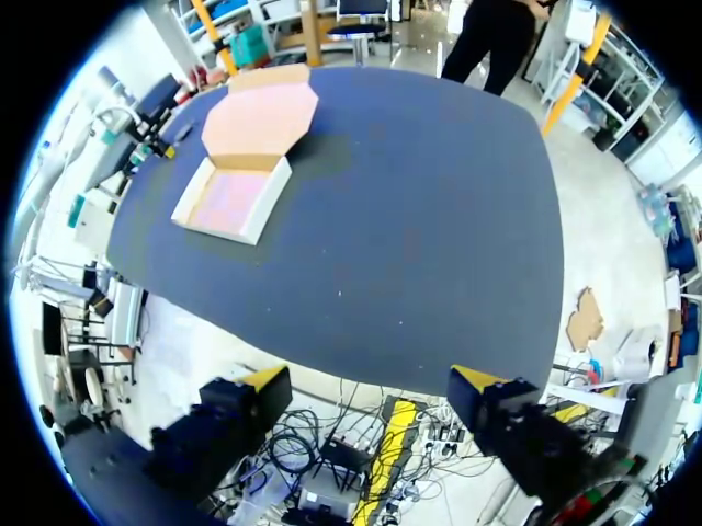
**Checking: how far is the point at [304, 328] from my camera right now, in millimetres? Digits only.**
288

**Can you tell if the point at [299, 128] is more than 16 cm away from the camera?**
Yes.

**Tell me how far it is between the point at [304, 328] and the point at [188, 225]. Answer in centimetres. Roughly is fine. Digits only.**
30

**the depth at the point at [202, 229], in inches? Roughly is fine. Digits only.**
12

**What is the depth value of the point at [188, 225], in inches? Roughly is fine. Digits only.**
12

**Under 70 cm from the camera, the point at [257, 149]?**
Yes.

